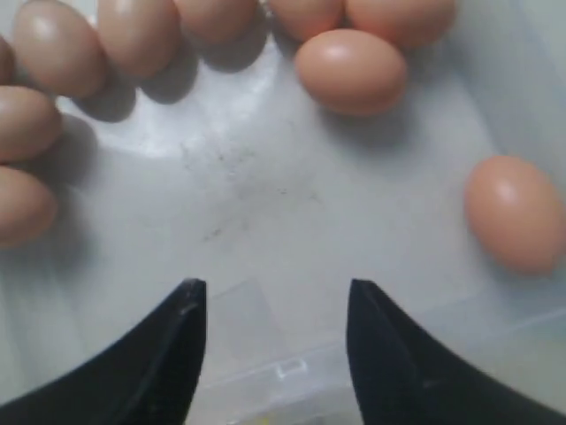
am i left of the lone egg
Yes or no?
Yes
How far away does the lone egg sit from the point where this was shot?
19.2 centimeters, roughly.
